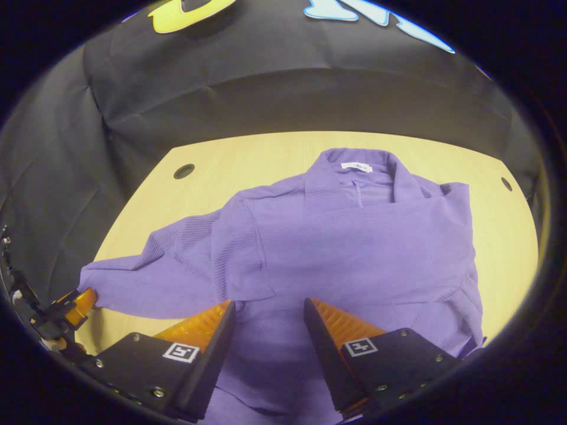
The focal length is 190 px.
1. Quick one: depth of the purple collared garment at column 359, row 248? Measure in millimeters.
205 mm
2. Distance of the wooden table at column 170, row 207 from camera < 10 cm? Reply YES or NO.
NO
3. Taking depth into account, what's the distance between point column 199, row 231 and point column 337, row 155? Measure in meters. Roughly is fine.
0.27 m
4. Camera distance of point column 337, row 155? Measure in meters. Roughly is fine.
0.32 m
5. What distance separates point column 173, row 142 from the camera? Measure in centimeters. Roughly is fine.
52 cm
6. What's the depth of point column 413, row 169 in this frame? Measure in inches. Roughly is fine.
12 in
